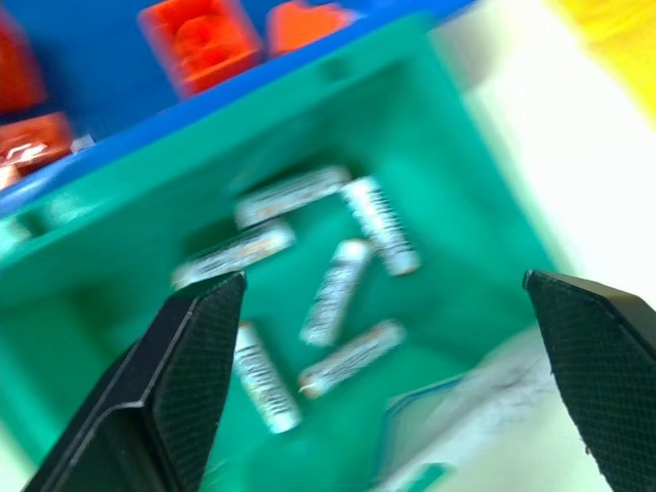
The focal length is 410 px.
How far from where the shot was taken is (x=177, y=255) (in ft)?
0.570

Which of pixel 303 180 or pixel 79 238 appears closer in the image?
pixel 79 238

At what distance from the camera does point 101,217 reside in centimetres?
10.5

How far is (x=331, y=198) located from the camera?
0.195 metres

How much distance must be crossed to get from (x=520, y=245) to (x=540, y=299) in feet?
0.193

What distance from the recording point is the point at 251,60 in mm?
167

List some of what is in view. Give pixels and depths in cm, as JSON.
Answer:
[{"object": "batteries", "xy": [333, 292], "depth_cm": 18.9}]

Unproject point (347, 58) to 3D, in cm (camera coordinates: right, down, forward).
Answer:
(0.7, -5.4, 11.7)

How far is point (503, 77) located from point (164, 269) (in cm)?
20.9

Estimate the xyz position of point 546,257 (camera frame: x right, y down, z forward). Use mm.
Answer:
(80, 4, 144)

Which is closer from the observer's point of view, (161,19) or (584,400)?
(584,400)

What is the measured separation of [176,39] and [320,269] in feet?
0.378

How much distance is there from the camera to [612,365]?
0.234 ft

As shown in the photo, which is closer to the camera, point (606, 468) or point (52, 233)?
point (606, 468)

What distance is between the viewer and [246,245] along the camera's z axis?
0.182m

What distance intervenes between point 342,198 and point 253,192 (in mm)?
44

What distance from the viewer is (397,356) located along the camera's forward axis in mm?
193

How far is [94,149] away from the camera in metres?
0.113
